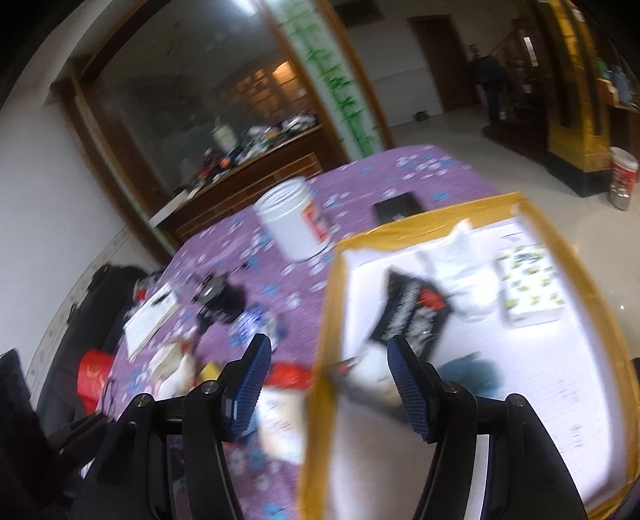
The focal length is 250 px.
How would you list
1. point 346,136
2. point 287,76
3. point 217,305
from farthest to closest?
point 346,136 > point 287,76 > point 217,305

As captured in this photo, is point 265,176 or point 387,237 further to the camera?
point 265,176

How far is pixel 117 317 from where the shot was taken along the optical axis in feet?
3.387

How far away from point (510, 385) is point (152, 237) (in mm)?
2010

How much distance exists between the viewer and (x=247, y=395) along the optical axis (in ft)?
0.248

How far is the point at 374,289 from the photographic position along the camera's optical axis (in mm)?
271

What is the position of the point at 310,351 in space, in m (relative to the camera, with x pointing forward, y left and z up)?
(0.256, 0.017, -0.083)

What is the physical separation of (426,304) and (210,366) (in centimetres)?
25.7

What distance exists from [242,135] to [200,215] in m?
0.525

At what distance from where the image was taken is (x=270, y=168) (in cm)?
113.1

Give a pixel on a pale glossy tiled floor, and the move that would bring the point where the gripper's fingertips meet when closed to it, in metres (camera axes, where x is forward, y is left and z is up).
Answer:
[460,144], offset (2.104, -1.546, 1.535)

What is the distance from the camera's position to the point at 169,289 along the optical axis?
566 mm

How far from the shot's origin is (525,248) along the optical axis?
0.575ft

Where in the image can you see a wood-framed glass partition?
[192, 96]

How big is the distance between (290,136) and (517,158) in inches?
83.61

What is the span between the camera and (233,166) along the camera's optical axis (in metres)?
1.154

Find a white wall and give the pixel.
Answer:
[396, 52]

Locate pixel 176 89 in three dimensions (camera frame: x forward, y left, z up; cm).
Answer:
(91.6, 86.5, 107.5)

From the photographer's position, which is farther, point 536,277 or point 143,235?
point 143,235

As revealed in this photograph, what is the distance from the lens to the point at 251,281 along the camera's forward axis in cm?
40.9
